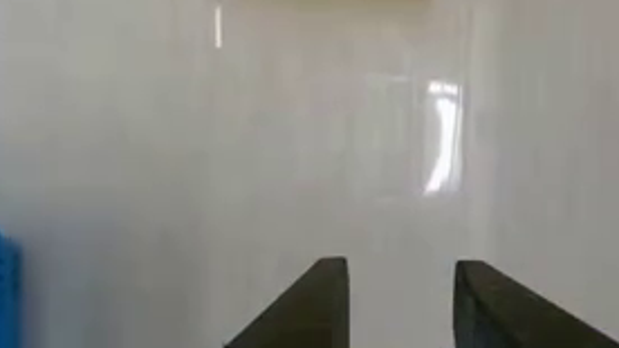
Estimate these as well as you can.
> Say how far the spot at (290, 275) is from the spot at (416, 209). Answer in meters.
approx. 0.068 m
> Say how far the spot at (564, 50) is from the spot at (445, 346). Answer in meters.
approx. 0.157 m
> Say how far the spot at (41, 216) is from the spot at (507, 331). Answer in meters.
approx. 0.312 m
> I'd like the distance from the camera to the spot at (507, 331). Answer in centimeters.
approx. 8.1 cm
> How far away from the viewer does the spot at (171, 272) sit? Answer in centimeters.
approx. 35.3 cm
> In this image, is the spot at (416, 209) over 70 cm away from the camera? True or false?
false
